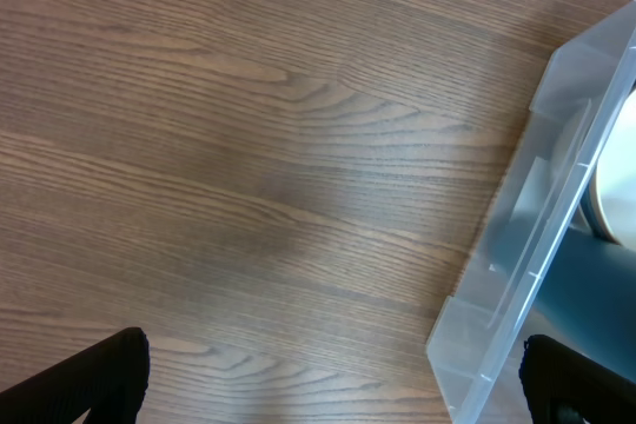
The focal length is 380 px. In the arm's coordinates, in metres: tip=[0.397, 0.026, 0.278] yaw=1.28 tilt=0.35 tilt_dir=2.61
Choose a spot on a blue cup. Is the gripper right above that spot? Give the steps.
Blue cup: pixel (623, 302)
Where the gripper would land: (312, 212)
Error right in the image ~ 0.202 m
Error up in the image ~ -0.041 m
Image right, in the arm's axes = (cos(yaw), sin(yaw)) = (cos(1.28), sin(1.28)) = (0.287, 0.958)
Image up, in the arm's axes = (-sin(yaw), cos(yaw)) = (-0.958, 0.287)
Move = error right * image right + error up * image up = 0.202 * (0.287, 0.958) + (-0.041) * (-0.958, 0.287) = (0.097, 0.182) m
Target = tip + move = (0.397, 0.026) + (0.097, 0.182) = (0.494, 0.208) m
Distance to move = sqrt(0.097**2 + 0.182**2) = 0.206 m
Lined up (within 0.02 m)? 0.206 >= 0.02, so no
